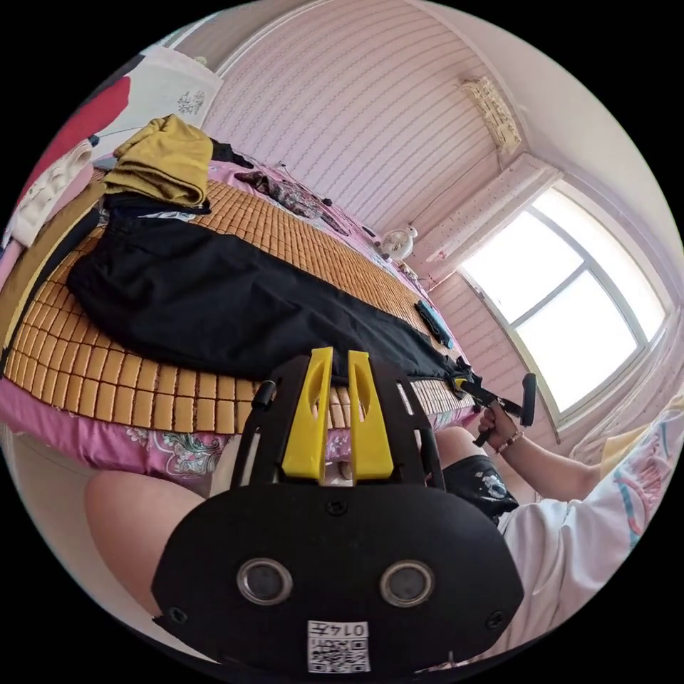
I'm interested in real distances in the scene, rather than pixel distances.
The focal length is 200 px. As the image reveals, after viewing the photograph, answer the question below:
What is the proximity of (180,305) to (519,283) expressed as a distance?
241.3 centimetres

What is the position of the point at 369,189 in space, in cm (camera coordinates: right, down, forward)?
(24.2, -155.6, 158.8)

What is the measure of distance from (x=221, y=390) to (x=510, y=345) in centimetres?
204.3

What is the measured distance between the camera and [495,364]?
4.908ft

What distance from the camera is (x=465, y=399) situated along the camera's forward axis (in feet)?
2.53

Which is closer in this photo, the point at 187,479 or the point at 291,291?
the point at 187,479

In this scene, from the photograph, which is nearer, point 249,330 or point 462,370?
point 249,330

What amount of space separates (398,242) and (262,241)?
3.741ft

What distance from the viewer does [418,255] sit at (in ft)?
6.87

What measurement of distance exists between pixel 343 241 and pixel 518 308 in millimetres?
1792

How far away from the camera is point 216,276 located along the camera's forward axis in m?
0.27

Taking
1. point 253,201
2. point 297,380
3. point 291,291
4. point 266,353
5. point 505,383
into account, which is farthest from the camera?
point 505,383

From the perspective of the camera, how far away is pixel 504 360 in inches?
57.17

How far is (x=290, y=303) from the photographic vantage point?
1.189 ft

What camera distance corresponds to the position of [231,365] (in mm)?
229

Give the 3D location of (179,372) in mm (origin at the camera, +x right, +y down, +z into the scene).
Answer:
(-195, 28, 187)

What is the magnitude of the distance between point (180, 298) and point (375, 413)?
11.00 inches

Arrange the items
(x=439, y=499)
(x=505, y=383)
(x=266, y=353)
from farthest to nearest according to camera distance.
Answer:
(x=505, y=383) → (x=266, y=353) → (x=439, y=499)

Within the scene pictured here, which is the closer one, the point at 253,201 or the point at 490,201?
the point at 253,201

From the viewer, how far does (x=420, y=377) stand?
0.57m

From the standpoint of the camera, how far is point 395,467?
0.06m

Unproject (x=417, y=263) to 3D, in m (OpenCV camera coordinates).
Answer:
(0.838, -0.984, 2.088)

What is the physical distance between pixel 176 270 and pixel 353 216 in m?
1.95
